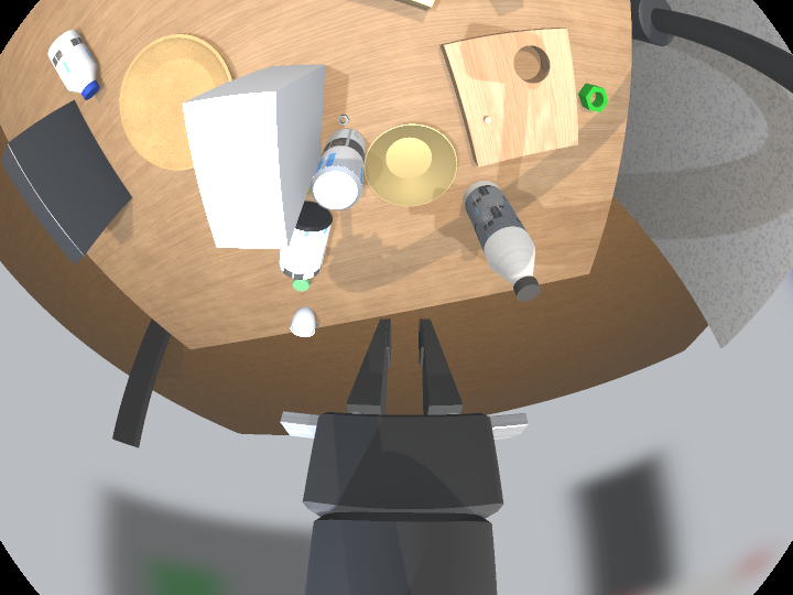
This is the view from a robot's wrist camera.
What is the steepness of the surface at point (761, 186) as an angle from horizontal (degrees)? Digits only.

90

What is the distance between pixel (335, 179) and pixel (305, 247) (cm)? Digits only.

16

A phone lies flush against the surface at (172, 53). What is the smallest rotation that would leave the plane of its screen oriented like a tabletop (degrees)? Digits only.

26

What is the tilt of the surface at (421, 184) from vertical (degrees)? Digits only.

43

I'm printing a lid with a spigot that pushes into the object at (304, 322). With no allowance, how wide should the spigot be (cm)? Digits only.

5

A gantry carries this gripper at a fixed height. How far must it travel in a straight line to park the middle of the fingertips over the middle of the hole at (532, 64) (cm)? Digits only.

22

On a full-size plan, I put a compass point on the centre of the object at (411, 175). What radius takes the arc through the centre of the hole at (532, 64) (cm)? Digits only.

22

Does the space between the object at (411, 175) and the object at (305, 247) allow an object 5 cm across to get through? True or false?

true

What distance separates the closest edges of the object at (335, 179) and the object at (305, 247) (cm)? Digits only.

8

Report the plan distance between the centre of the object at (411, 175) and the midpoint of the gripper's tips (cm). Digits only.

5

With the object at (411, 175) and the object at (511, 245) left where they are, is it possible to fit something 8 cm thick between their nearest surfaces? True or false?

false

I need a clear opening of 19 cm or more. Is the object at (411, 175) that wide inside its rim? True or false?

false

